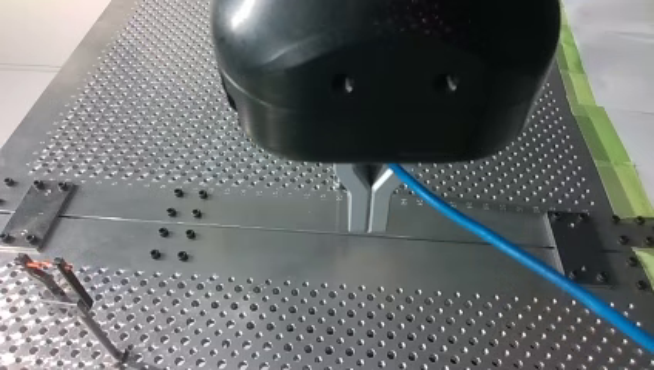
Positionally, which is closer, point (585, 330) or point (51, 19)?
point (585, 330)

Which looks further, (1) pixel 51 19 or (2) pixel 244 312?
(1) pixel 51 19

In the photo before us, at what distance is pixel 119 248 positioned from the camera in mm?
524

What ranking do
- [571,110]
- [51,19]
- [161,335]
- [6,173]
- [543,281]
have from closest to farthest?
[161,335], [543,281], [6,173], [571,110], [51,19]

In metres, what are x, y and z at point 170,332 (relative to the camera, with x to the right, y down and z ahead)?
(-0.159, 0.130, 0.462)

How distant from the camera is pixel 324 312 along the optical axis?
47.8 centimetres

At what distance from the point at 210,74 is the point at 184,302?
1.305ft

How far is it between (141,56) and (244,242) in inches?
16.64

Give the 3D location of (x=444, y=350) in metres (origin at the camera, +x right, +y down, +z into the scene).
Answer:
(0.109, 0.146, 0.454)

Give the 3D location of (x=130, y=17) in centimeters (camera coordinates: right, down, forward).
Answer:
(-36.2, -32.6, 84.3)

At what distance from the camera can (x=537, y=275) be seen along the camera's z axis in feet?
1.680

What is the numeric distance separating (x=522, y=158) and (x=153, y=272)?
48.2cm

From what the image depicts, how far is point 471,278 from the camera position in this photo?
19.98 inches

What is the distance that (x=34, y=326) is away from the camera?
0.463 meters

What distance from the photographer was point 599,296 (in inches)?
19.41

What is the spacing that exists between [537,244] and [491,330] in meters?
0.131

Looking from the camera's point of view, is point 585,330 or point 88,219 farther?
point 88,219

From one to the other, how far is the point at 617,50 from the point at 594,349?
1.900 ft

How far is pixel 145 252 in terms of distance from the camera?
0.521 meters

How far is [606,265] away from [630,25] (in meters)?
0.572

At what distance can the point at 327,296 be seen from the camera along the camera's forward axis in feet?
1.606

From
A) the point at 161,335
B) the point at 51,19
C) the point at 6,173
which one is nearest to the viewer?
the point at 161,335

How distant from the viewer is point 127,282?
500 mm
